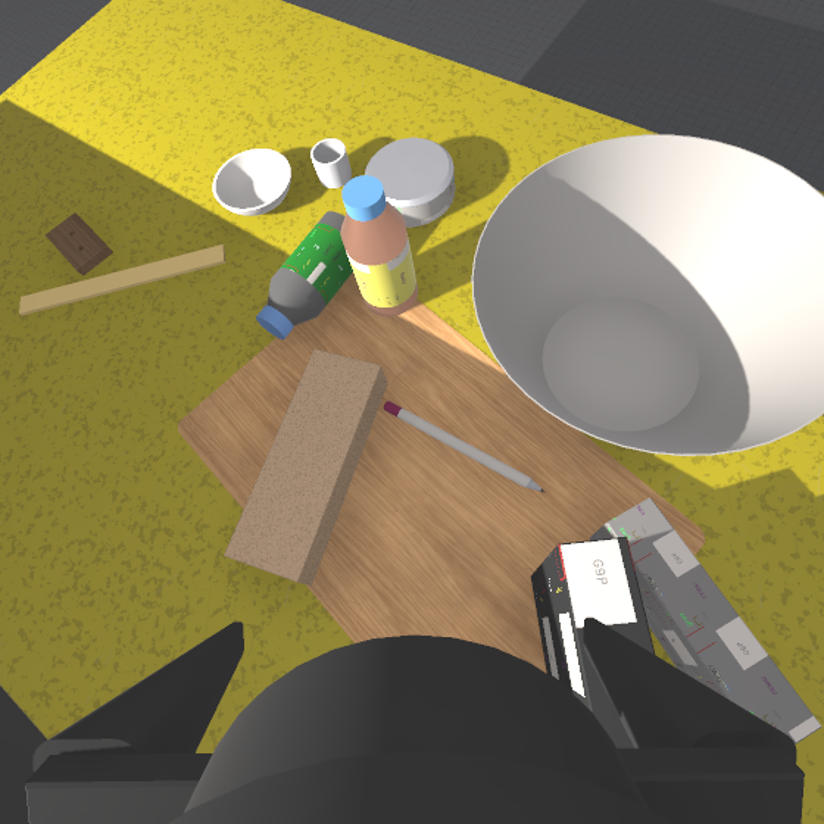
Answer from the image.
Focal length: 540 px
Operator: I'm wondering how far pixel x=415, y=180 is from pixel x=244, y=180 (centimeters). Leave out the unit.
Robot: 19
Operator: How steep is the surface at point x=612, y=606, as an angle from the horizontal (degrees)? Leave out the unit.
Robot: 0
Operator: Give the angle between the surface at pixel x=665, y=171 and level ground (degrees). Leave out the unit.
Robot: 66
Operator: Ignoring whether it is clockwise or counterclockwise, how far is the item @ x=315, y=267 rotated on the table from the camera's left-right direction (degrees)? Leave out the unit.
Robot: 56
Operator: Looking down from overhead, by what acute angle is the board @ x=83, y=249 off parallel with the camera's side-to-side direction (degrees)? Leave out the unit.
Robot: 46
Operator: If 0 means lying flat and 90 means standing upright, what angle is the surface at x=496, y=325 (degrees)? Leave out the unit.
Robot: 65
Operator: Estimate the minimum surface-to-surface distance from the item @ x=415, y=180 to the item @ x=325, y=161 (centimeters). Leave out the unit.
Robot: 3
